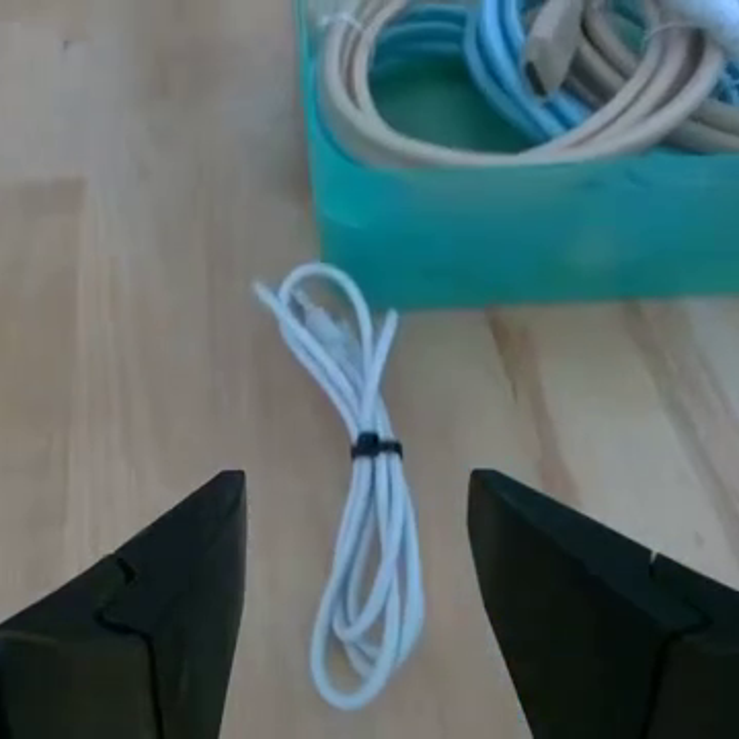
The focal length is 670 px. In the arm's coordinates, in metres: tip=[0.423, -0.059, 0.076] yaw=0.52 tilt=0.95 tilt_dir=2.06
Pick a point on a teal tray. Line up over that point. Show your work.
Teal tray: at (616, 216)
Spot straight below the gripper: (323, 620)
Error right in the picture: about 0.090 m
Error up in the picture: about 0.109 m
Picture right, in the arm's axes = (cos(yaw), sin(yaw)) = (cos(0.52), sin(0.52)) = (0.868, 0.497)
Picture up, in the arm's axes = (-sin(yaw), cos(yaw)) = (-0.497, 0.868)
Move = error right * picture right + error up * picture up = 0.090 * (0.868, 0.497) + 0.109 * (-0.497, 0.868) = (0.024, 0.139) m
Target = tip + move = (0.423, -0.059) + (0.024, 0.139) = (0.447, 0.080) m
Distance to move = sqrt(0.024^2 + 0.139^2) = 0.141 m
Lined up before the move (within 0.02 m)? 0.141 >= 0.02, so no
